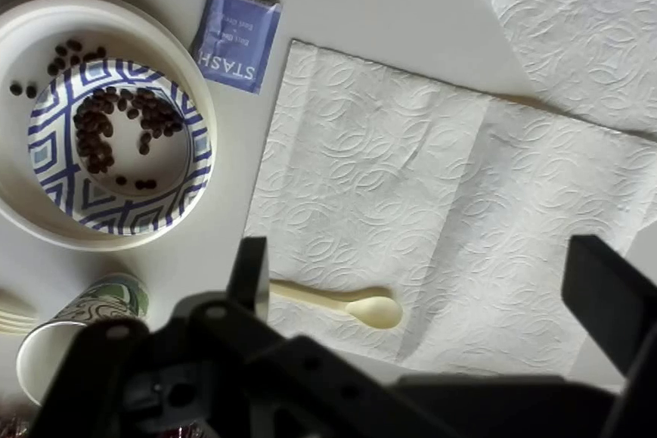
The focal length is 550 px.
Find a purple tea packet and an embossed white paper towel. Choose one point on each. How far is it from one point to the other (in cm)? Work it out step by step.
Purple tea packet: pixel (241, 15), depth ~ 46.2 cm
Embossed white paper towel: pixel (433, 185), depth ~ 50.4 cm
Difference in the image plane ~ 22.0 cm
Depth difference = 50.4 - 46.2 = 4.2 cm
Straight-line distance = sqrt(difference in the image plane**2 + depth difference**2) = sqrt(22.0**2 + 4.2**2) = 22.4 cm
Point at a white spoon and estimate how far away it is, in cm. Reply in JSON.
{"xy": [369, 304], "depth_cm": 53.7}
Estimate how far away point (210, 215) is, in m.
0.519
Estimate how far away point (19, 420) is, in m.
0.583
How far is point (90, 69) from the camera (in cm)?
45.5
